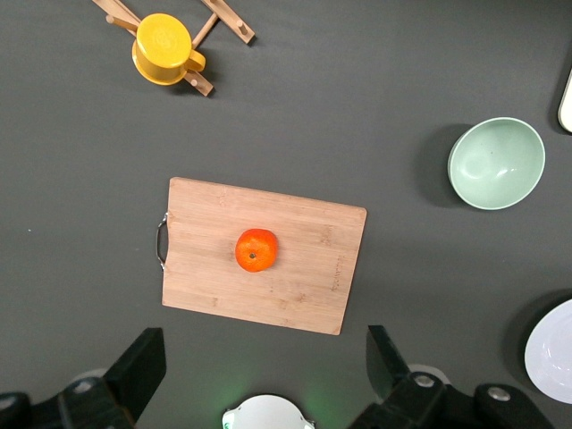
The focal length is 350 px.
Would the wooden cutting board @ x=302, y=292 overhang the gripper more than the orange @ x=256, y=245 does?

yes

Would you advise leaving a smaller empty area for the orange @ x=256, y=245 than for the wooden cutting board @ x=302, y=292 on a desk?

yes

